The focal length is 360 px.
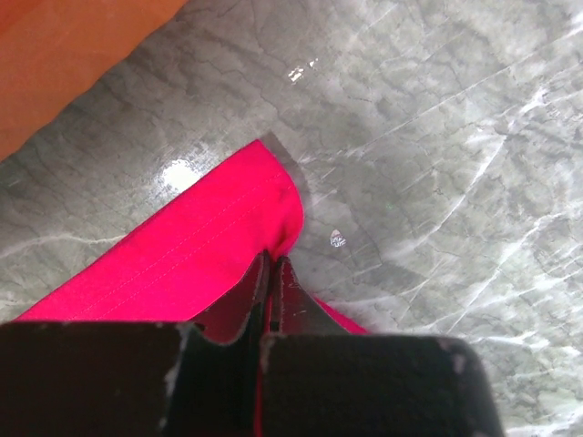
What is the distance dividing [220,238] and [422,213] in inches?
3.28

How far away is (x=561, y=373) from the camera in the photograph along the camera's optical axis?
163 mm

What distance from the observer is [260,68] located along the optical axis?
130mm

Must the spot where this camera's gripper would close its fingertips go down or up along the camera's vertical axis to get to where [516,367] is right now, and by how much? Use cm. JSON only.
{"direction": "down", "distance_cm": 5.0}

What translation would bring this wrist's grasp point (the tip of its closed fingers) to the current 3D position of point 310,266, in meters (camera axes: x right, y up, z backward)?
(0.014, -0.002, -0.004)

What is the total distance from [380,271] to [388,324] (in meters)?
0.027

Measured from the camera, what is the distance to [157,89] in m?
0.134

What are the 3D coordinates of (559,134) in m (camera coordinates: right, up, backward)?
(0.101, 0.032, -0.132)

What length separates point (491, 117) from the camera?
0.131m

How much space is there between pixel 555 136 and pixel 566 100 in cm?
1.3

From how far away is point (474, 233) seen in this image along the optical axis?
0.476ft

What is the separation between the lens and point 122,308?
162 mm

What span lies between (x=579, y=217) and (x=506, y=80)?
0.063m

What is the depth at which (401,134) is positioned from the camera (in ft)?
0.442

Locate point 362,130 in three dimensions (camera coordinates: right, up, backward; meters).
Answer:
(0.027, 0.034, -0.135)

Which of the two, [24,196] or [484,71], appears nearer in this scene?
[484,71]

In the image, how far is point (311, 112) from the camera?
134 millimetres

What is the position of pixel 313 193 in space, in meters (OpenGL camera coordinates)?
(0.009, 0.011, -0.143)

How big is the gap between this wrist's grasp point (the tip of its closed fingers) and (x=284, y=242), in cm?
0.9

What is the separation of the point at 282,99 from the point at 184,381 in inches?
4.50

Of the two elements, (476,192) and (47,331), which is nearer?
(47,331)

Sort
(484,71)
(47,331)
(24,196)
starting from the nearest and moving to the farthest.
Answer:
(47,331)
(484,71)
(24,196)

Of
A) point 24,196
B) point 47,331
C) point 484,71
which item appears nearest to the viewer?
point 47,331

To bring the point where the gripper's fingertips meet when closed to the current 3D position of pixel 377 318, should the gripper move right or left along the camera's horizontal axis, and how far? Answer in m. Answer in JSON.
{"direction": "right", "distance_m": 0.045}

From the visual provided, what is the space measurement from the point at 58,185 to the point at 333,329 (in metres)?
0.132

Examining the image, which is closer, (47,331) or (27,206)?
(47,331)

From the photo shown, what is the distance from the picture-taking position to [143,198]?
14.7 cm
